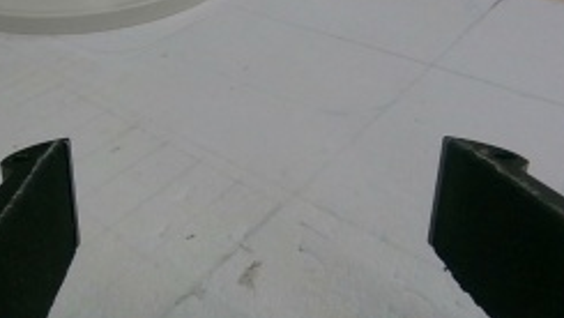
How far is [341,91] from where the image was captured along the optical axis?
0.246 meters

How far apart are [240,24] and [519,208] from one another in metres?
0.246

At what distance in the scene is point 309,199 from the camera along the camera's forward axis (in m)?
0.184

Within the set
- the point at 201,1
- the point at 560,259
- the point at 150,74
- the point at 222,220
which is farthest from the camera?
the point at 201,1

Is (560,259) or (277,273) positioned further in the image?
(277,273)

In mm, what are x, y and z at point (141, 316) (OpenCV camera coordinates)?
(-41, 45, 140)

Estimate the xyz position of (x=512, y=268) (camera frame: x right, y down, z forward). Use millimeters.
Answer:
(36, 17, 86)

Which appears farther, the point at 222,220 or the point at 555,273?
the point at 222,220

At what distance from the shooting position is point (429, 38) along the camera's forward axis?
0.296 meters

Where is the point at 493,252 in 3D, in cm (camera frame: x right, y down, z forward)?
(3.5, 1.6, 9.0)

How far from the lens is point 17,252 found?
0.071m

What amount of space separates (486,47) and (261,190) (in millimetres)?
171

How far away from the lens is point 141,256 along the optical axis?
15.7cm

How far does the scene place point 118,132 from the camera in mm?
210

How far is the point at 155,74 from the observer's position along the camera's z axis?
252 mm

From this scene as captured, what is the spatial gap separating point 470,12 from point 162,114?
8.26 inches

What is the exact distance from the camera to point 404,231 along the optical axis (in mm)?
175

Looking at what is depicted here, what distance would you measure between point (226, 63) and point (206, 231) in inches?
4.77

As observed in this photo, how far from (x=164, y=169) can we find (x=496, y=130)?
5.47 inches

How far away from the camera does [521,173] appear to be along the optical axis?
88 mm

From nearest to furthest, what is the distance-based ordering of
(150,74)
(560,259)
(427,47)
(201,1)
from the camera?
1. (560,259)
2. (150,74)
3. (427,47)
4. (201,1)

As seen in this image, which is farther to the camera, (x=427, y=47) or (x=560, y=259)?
(x=427, y=47)

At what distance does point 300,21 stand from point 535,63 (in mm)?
126
